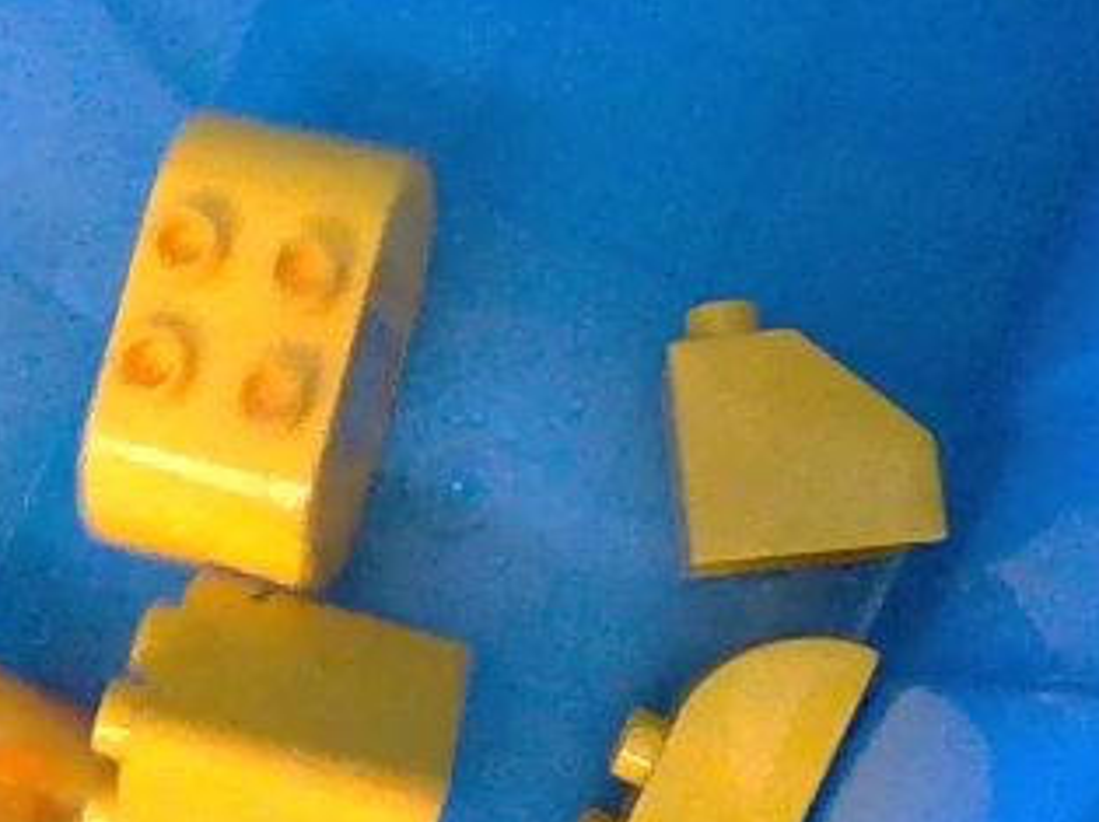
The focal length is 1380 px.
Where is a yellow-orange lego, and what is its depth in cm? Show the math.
Position in the image: (274, 292)
Edges: (198, 560), (317, 135)
Size in the image = √((317 - 198)² + (560 - 135)²) = 441 px
Actual size ≈ 5.9 cm
Distance = focal length × actual size / size in the image = 1380 × 5.9 / 441 = 18.5 cm
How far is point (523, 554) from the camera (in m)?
0.211
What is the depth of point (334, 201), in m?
0.178
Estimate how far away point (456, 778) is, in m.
0.208
